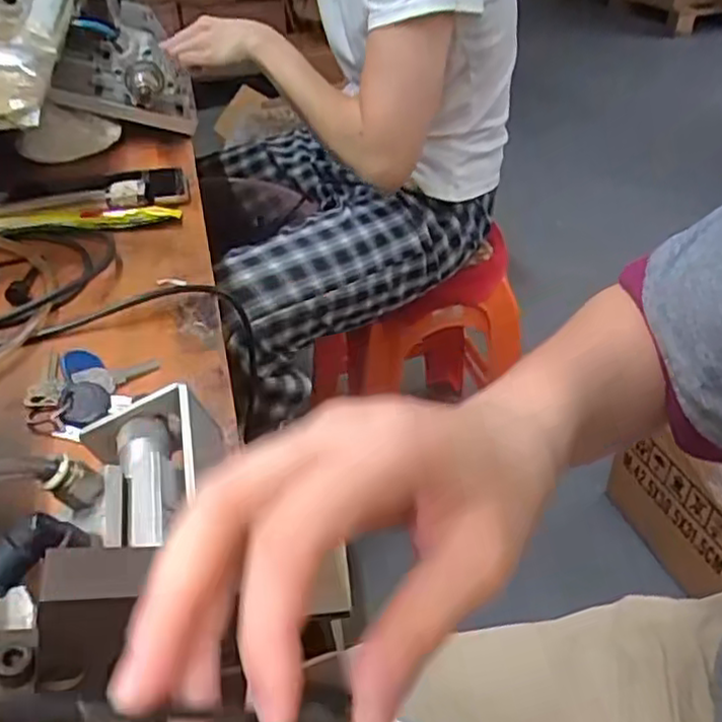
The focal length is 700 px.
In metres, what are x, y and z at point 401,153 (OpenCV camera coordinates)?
(0.047, -0.242, 0.817)

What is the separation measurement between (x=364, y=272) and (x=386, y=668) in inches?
25.96

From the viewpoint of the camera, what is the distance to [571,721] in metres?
0.408

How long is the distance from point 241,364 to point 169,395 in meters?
0.393

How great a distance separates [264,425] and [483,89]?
484 millimetres

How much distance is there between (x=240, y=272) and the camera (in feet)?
2.359

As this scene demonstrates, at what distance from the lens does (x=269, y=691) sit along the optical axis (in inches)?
6.31

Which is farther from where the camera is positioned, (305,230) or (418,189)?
(418,189)

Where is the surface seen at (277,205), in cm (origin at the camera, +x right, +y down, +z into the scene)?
(-13.8, -25.6, 115.3)

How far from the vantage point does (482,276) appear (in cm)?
106.2

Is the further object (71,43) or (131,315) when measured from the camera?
(71,43)

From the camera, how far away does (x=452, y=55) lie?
30.09 inches

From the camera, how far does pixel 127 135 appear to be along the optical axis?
77.7cm

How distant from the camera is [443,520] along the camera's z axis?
0.198m

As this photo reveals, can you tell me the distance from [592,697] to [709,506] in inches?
28.26

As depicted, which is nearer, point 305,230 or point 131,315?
point 131,315

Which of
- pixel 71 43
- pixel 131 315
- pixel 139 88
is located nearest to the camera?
pixel 131 315

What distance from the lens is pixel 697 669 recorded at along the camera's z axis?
0.415m

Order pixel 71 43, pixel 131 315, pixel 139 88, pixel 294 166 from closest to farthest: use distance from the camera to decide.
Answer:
1. pixel 131 315
2. pixel 139 88
3. pixel 71 43
4. pixel 294 166

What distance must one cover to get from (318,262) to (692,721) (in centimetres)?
54.2

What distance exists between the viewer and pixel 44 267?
56.9 centimetres

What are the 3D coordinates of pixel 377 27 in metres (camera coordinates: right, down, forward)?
(0.017, -0.339, 0.714)

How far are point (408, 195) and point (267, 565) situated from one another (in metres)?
0.787
